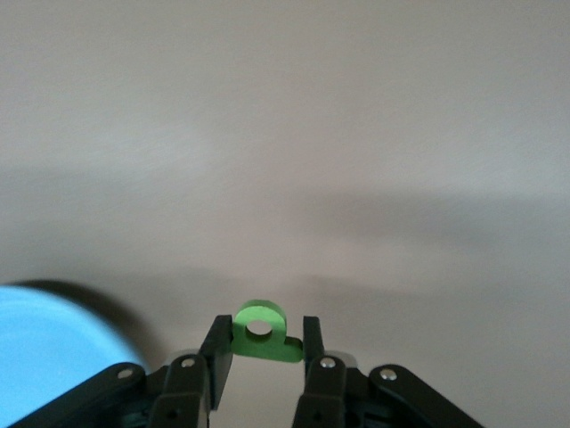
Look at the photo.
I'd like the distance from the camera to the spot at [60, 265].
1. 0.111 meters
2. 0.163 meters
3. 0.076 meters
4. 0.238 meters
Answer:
4
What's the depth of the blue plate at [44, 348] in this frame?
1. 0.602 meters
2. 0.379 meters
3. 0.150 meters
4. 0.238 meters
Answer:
4
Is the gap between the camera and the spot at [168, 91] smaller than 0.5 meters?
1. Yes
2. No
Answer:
1
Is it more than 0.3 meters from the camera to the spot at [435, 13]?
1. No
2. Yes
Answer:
1
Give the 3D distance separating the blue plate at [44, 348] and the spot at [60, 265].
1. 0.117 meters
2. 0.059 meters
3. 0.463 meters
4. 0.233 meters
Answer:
2
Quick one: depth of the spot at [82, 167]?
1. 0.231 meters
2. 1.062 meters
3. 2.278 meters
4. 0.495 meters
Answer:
1
